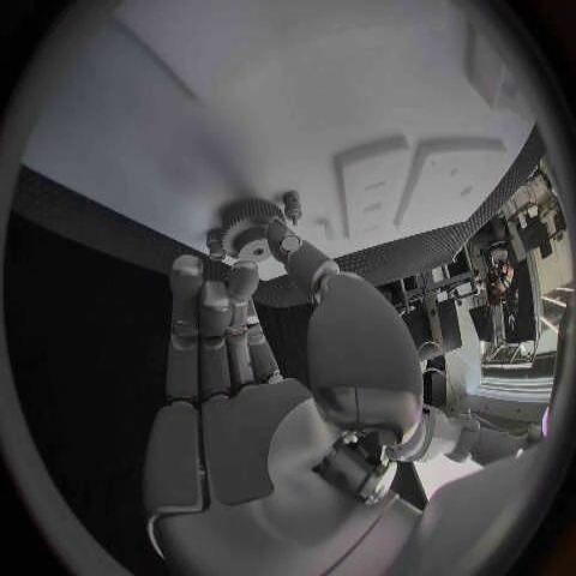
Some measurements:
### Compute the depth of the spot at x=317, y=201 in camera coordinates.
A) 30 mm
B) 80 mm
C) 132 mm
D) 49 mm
C

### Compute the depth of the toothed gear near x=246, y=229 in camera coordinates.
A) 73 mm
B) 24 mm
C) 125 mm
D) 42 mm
C

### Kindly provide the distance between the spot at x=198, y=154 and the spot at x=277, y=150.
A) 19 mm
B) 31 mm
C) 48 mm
C

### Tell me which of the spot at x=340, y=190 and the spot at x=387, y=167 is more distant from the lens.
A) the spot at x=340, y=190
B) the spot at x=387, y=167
A

